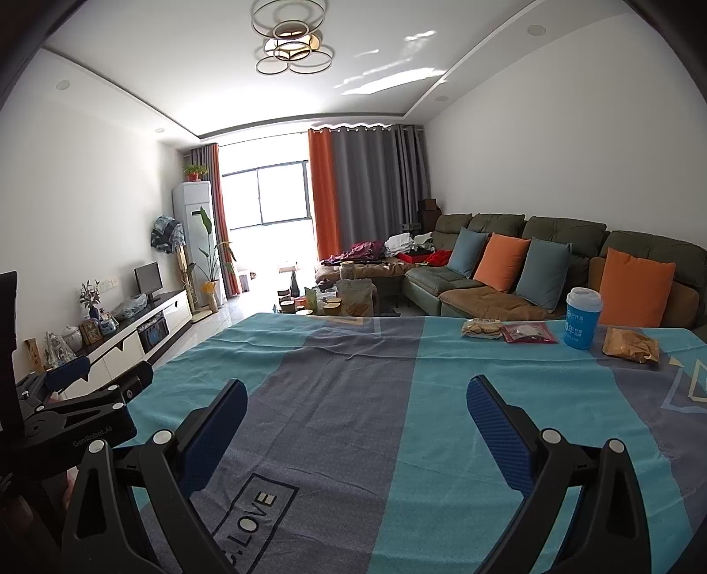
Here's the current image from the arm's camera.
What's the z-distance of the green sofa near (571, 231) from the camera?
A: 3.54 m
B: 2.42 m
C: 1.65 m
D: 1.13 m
D

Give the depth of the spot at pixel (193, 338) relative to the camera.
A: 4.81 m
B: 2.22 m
B

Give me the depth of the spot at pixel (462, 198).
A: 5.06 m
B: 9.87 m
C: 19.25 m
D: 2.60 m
D

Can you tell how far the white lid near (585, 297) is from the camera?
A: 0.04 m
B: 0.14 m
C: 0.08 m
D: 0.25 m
D

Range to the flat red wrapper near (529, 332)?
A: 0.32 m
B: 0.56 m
A

